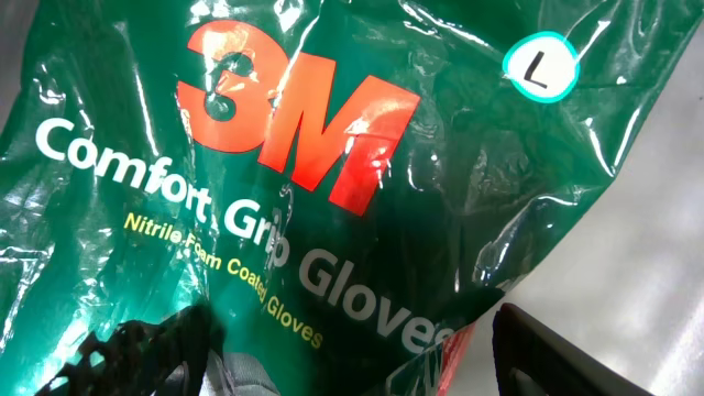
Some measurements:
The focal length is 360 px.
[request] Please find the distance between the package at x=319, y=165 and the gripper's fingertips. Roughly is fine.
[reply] 0.05 meters
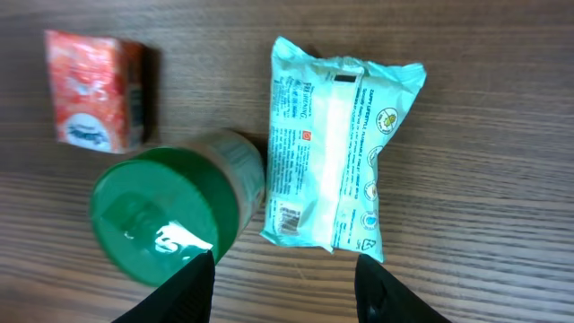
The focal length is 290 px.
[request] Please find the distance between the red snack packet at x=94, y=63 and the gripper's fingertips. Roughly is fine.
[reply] 0.17 meters
